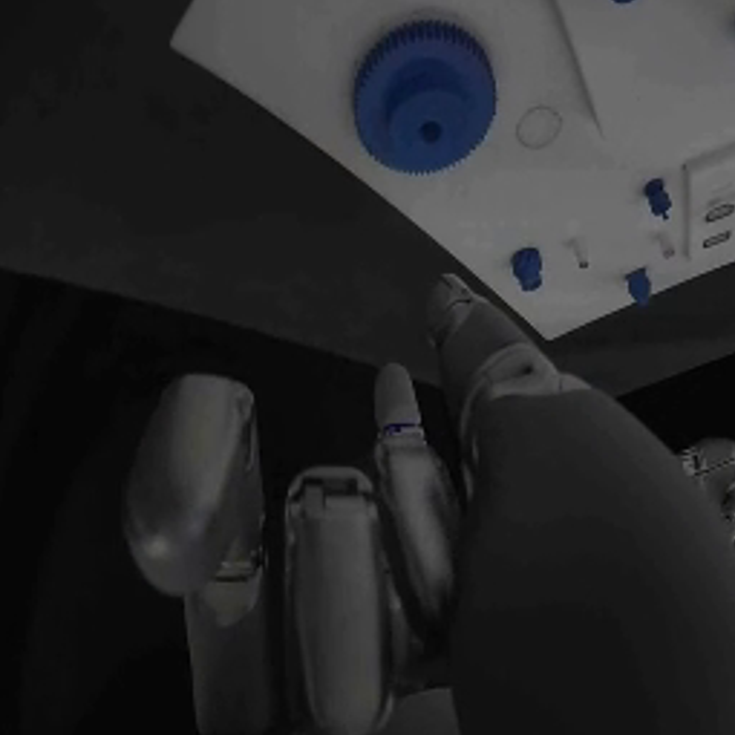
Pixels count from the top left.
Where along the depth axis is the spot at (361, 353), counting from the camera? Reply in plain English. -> Roughly 0.372 meters.
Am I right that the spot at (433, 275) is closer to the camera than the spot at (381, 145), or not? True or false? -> False.
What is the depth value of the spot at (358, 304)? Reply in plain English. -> About 0.305 meters from the camera.
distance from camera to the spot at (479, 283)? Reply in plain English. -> Estimated at 0.291 meters.
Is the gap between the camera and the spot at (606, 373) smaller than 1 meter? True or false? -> True.
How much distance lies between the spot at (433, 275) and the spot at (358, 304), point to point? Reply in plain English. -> Best guess: 0.061 meters.
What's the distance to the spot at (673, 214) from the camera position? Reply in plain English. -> Approximately 0.215 meters.
